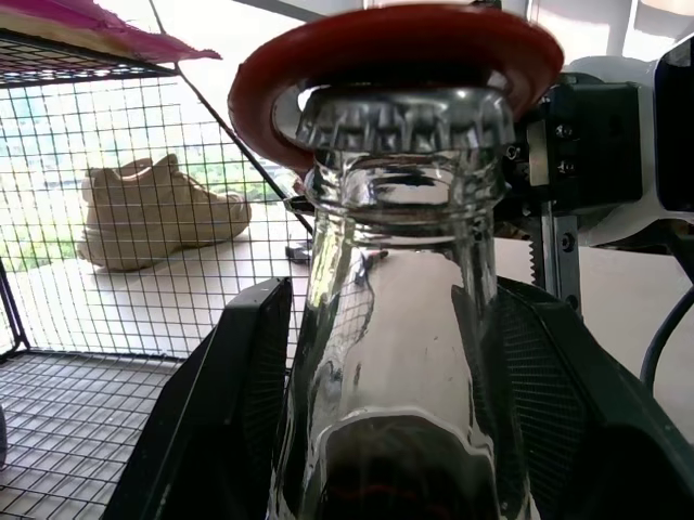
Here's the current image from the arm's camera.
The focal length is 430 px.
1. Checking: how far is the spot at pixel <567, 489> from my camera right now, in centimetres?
6.1 centimetres, roughly.
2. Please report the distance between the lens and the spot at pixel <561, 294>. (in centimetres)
Its depth is about 13.8 centimetres.
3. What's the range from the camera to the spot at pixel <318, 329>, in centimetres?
The camera is 7.1 centimetres from the spot at pixel <318, 329>.
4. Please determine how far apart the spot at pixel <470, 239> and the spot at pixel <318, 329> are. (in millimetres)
Just about 29 millimetres.
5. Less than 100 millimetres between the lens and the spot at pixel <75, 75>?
No
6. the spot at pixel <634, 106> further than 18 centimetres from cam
No
